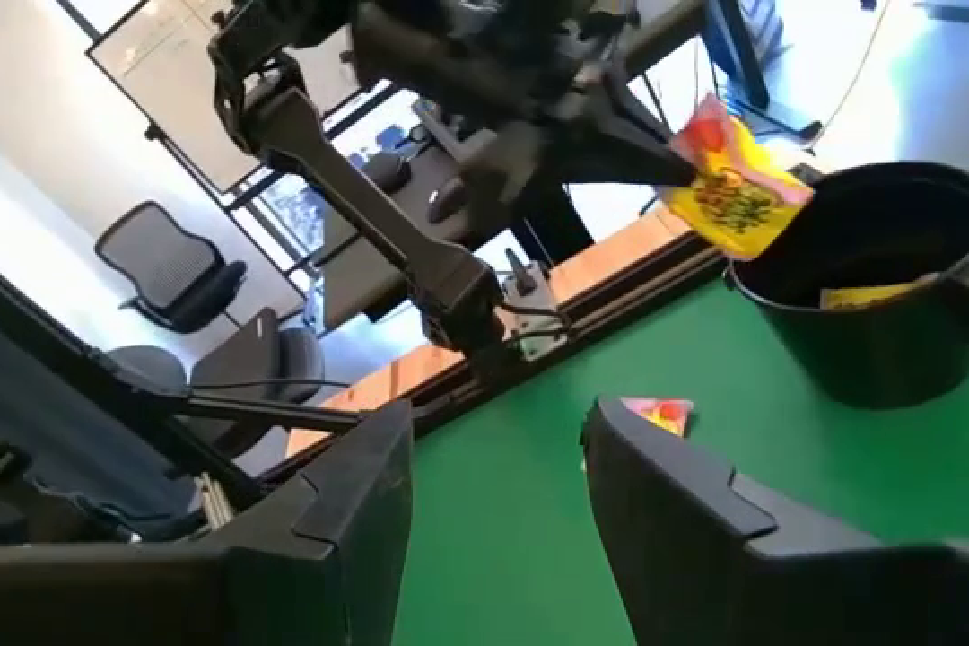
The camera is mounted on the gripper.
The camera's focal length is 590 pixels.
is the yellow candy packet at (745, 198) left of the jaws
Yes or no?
no
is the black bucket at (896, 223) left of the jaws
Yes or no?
no
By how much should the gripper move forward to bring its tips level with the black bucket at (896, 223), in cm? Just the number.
32.2
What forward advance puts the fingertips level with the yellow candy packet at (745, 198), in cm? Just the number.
23.6
